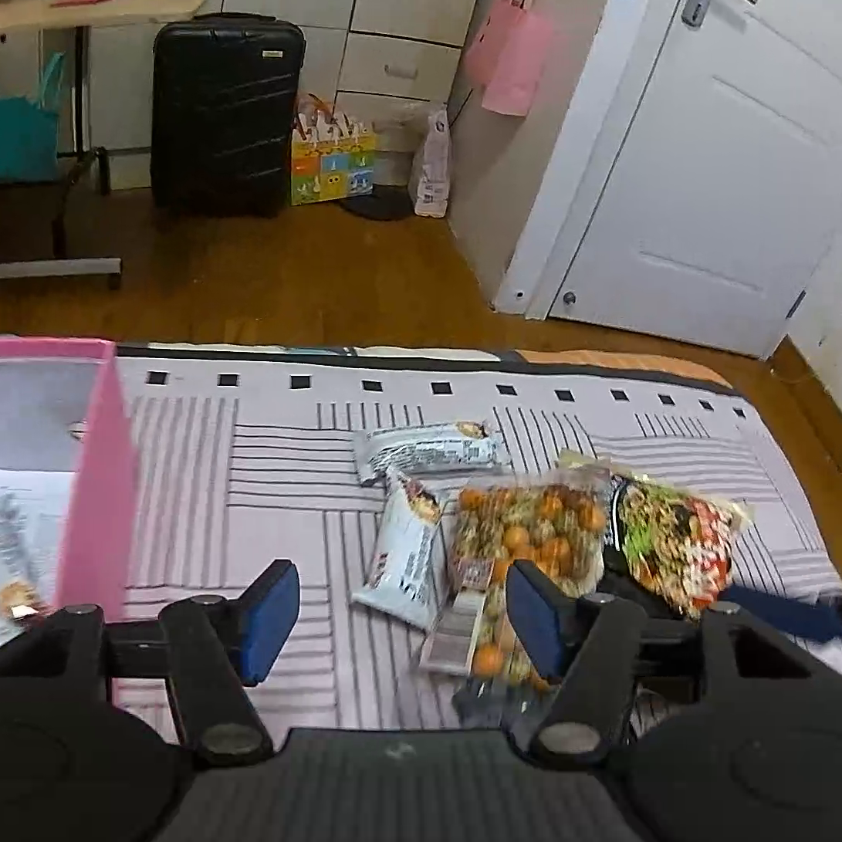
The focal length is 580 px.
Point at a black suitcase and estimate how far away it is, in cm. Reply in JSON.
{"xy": [224, 70], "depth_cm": 109.5}
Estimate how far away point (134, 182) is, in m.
1.423
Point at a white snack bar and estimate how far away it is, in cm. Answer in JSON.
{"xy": [460, 446], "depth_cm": 39.0}
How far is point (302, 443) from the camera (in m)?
0.397
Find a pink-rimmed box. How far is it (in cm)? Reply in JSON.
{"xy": [27, 418], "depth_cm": 29.6}
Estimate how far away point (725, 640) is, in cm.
7.7
